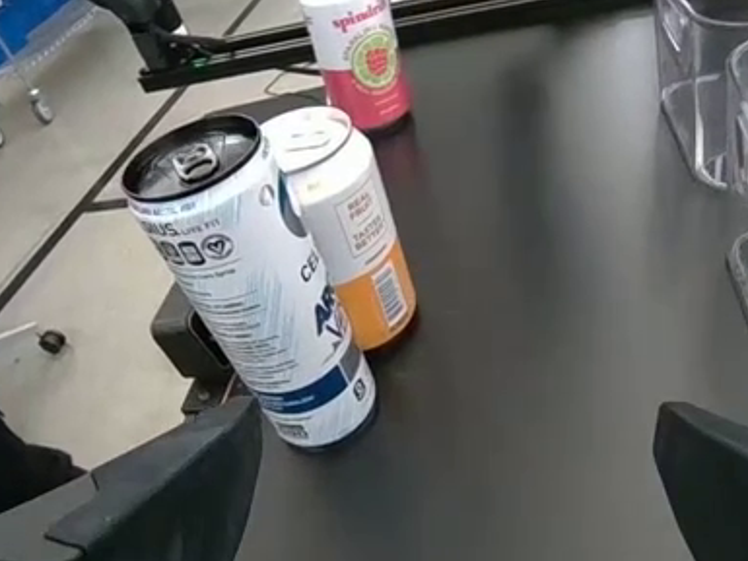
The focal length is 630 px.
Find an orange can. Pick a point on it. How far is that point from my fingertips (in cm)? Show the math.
Where the fingertips would meet: pixel (461, 416), depth ~ 10.9 cm
Orange can: pixel (350, 230), depth ~ 30.3 cm
Forward = object depth - fingertip depth = 30.3 - 10.9 = 19.4 cm
Right of the fingertips ~ -3.4 cm
Down from the fingertips ~ -5.7 cm
Distance = sqrt(forward**2 + right**2 + down**2) = sqrt(19.4**2 + (-3.4)**2 + (-5.7)**2) = 20.5 cm
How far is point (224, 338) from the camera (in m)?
0.271
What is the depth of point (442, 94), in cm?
58.5
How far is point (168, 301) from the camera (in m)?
0.356
